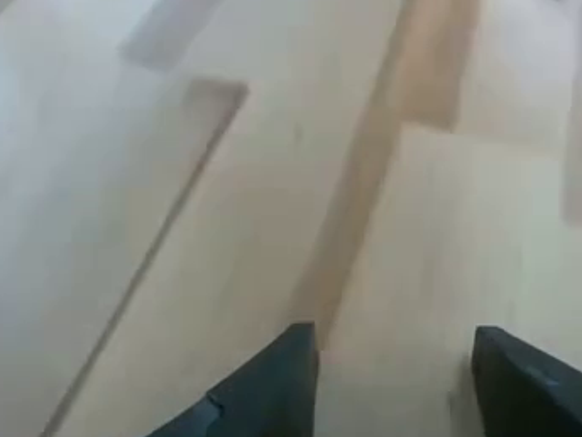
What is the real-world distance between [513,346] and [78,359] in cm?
8.0

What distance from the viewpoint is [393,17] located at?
0.525 feet

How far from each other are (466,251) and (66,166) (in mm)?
94

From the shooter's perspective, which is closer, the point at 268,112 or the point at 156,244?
the point at 156,244

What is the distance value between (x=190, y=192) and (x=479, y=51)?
0.088 meters

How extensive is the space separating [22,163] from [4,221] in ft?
0.054

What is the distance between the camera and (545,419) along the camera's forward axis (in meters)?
0.071

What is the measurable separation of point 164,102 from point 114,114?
0.013m

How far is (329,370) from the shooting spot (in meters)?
0.102

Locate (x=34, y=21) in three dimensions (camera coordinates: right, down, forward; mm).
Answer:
(-72, -55, 166)

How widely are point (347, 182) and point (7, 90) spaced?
3.63 inches

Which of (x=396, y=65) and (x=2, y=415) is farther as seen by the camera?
(x=396, y=65)

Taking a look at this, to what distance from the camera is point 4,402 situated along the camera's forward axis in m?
0.103

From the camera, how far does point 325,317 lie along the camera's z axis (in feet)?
0.356

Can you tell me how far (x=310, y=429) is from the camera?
3.68 inches

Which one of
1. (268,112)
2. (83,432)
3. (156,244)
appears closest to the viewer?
(83,432)

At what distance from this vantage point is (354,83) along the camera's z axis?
146 millimetres

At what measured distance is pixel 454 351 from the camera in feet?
0.336

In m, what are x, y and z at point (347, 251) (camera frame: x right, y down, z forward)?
(0.012, 0.007, 0.117)

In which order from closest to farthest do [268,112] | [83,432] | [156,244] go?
[83,432]
[156,244]
[268,112]

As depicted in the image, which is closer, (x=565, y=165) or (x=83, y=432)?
(x=83, y=432)

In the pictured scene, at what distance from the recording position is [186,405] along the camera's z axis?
101mm

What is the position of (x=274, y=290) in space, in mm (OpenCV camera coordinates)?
(-3, 15, 113)
